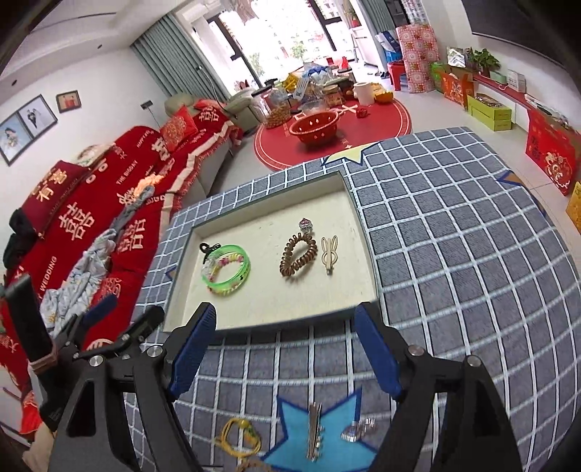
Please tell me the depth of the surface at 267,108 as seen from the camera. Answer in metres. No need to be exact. That's 1.07 metres.
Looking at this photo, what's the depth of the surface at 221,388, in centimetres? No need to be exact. Roughly 22 centimetres.
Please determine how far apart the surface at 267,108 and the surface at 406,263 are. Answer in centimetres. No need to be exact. Best guess: 119 centimetres.
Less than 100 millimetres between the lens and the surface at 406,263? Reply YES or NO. NO.
